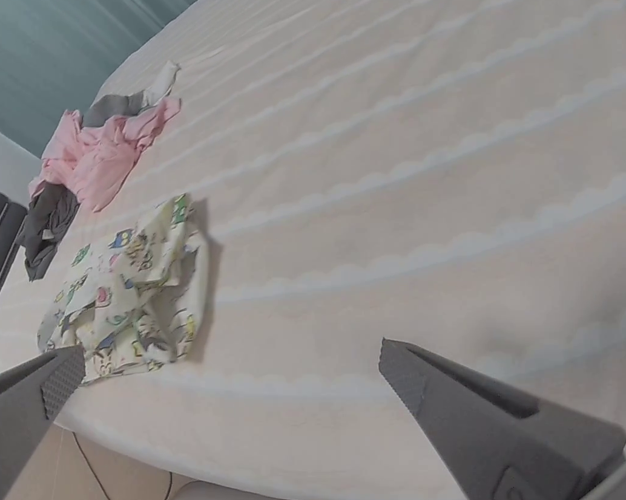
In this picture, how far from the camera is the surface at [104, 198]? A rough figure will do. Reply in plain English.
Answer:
Along the camera's viewing axis, the surface at [104, 198] is 49 centimeters out.
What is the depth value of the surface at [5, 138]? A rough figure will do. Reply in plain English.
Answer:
The surface at [5, 138] is at a depth of 159 centimeters.
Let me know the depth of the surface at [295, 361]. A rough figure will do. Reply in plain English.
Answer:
The camera is separated from the surface at [295, 361] by 23 centimeters.
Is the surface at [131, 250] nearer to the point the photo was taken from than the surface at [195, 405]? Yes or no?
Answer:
no
